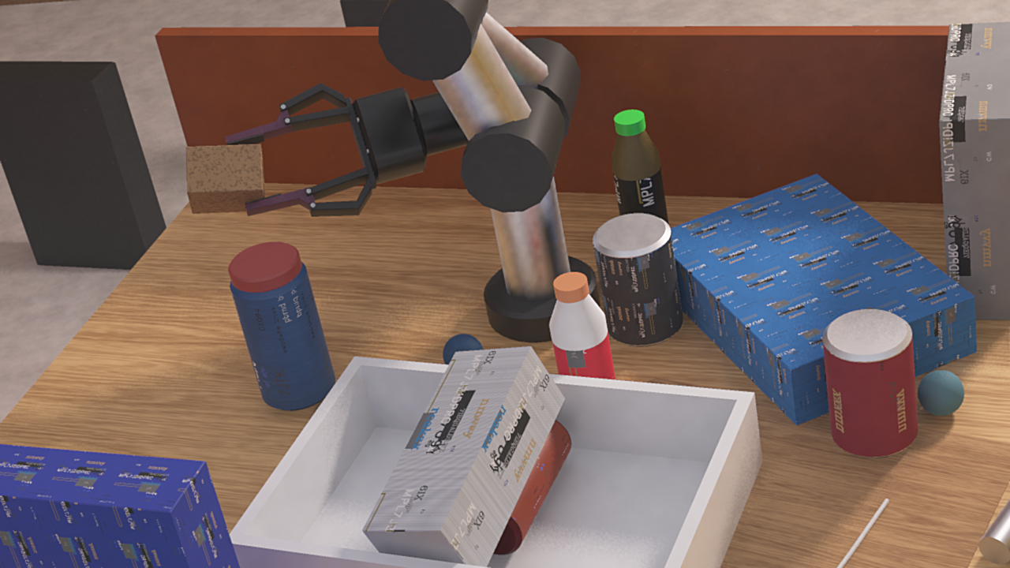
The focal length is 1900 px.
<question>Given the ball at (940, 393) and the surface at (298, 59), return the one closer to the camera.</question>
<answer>The ball at (940, 393)</answer>
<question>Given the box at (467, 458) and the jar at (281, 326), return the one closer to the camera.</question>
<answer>The box</answer>
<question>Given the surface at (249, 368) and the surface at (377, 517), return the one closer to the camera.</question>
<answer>The surface at (377, 517)</answer>
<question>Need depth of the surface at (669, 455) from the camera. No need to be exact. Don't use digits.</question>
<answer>One hundred sixty-six centimetres</answer>
